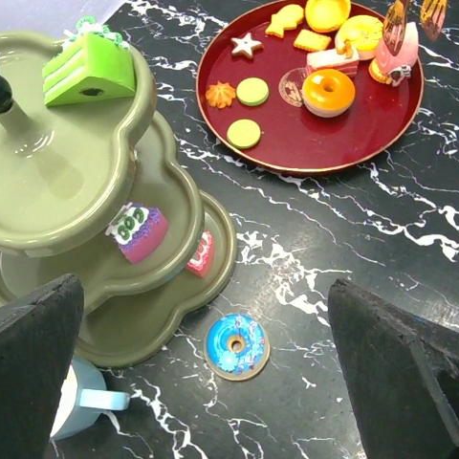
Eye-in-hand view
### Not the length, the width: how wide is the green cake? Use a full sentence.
A grasp on the green cake requires a jaw opening of about 4.7 centimeters.

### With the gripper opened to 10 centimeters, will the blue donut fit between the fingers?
Yes

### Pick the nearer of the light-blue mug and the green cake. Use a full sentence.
Between the light-blue mug and the green cake, the lens is nearest to the green cake.

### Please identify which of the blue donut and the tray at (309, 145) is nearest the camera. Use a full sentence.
Checking the blue donut against the tray at (309, 145), the one with less depth is the blue donut.

